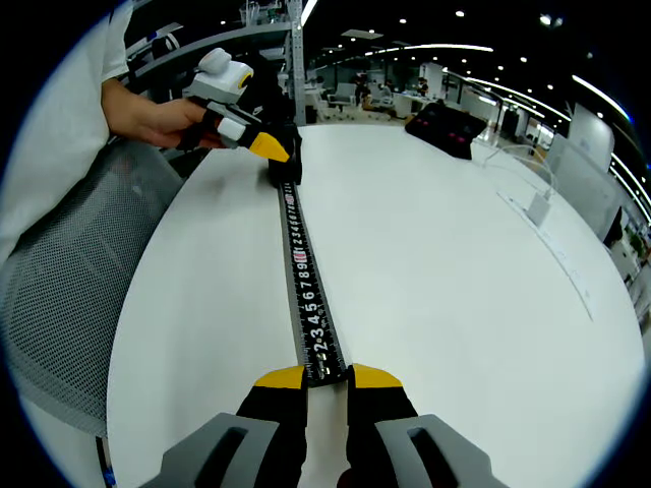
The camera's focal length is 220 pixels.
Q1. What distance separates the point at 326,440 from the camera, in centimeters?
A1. 9.1

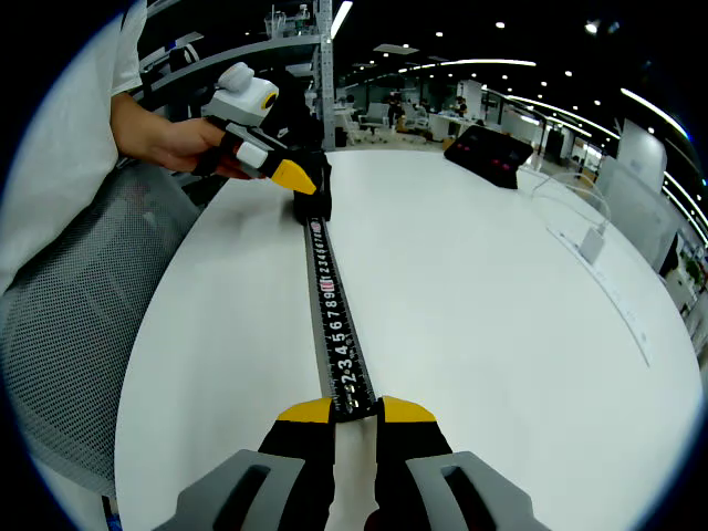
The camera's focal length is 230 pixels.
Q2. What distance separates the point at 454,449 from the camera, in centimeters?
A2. 10.0

